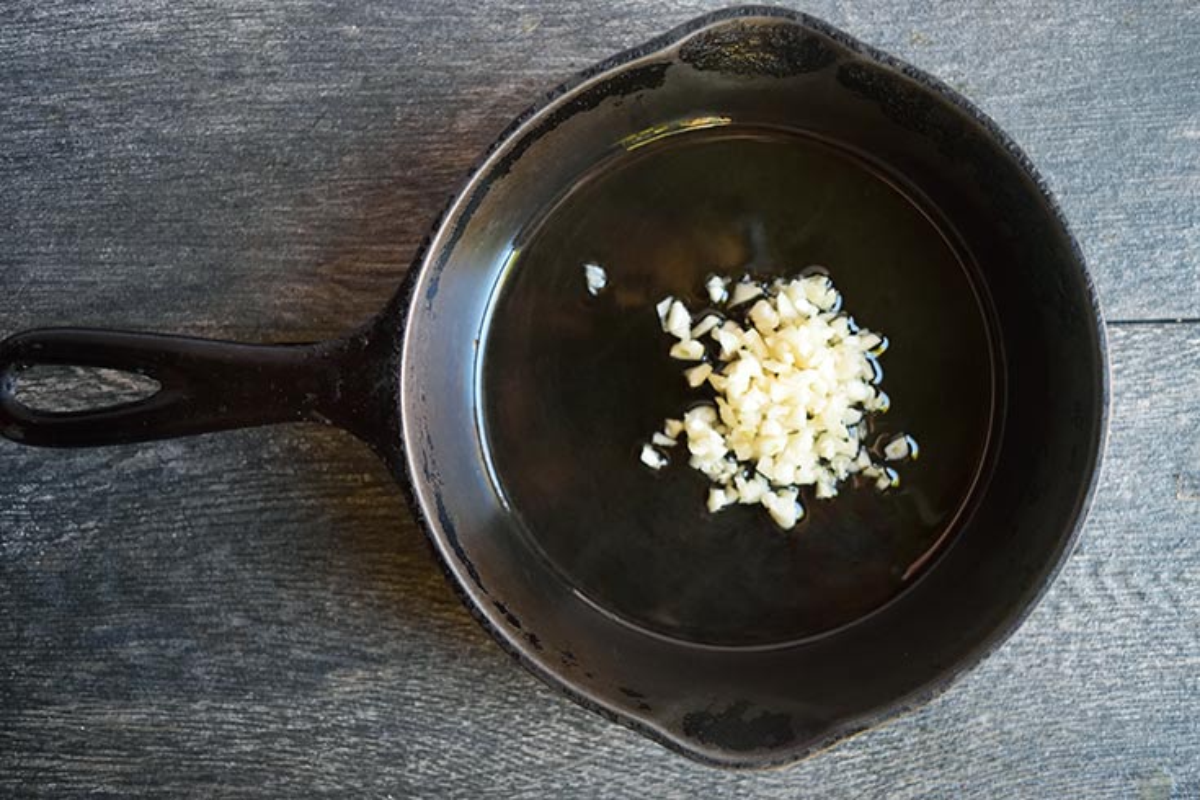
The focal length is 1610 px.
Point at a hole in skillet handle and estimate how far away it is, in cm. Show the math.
Position in the image: (79, 387)
Edges: (13, 387), (160, 387)
Apparent size = 160 − 13 = 147 px
Physical size ≈ 4.3 cm
Depth = focal length × physical size ÷ apparent size = 1610 × 4.3 ÷ 147 = 47.1 cm
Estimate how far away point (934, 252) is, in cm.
46.7
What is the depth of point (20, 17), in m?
0.478
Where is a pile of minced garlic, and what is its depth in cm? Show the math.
Position in the image: (776, 395)
Edges: (724, 278), (825, 497)
Apparent size = √((825 − 724)² + (497 − 278)²) = 241 px
Physical size ≈ 6.8 cm
Depth = focal length × physical size ÷ apparent size = 1610 × 6.8 ÷ 241 = 45.4 cm
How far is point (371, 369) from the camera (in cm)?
41.8
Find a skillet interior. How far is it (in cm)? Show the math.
Position in the image: (1003, 506)
Edges: (696, 755), (826, 30)
Apparent size = √((826 − 696)² + (755 − 30)²) = 737 px
Physical size ≈ 20.6 cm
Depth = focal length × physical size ÷ apparent size = 1610 × 20.6 ÷ 737 = 45.0 cm
